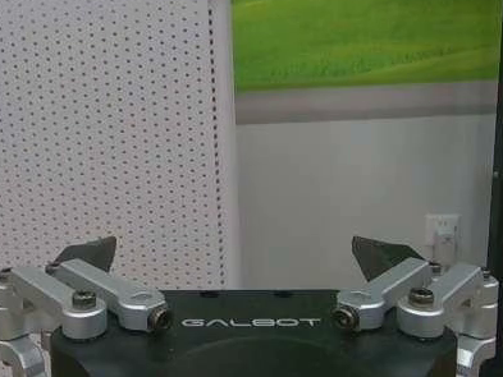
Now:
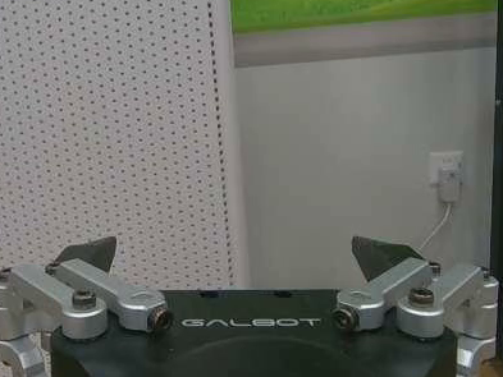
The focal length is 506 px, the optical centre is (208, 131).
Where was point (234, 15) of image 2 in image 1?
[237, 74]
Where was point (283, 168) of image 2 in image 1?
[280, 223]
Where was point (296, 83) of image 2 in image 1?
[296, 142]
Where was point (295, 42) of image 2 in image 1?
[296, 102]
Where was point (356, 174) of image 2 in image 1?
[352, 233]
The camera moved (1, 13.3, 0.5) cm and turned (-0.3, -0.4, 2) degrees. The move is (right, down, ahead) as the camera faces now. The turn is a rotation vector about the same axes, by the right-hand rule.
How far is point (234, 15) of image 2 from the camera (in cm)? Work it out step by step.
Same point in image 1: (237, 74)
Lens distortion: small
With the camera's turn undone = (237, 74) rotated by (0.3, 0.4, -2) degrees = (239, 70)
Disparity in y = 70 - 15 = 55 px
Pixels from centre = 70 - 131 = -61 px
Depth = (focal length · move down - pixels from centre · move ahead) / disparity = (506 · 13.3 - (-61) · 0.5) / 55 = (6729.8 - (-30.5)) / 55 = 6760.3 / 55 = 122.9 cm
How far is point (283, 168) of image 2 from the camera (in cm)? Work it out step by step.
Same point in image 1: (280, 223)
Lens distortion: small
With the camera's turn undone = (280, 223) rotated by (0.3, 0.4, -2) degrees = (287, 218)
Disparity in y = 218 - 168 = 50 px
Pixels from centre = 218 - 131 = 87 px
Depth = (focal length · move down - pixels from centre · move ahead) / disparity = (506 · 13.3 - 87 · 0.5) / 50 = (6729.8 - 43.5) / 50 = 6686.3 / 50 = 133.7 cm
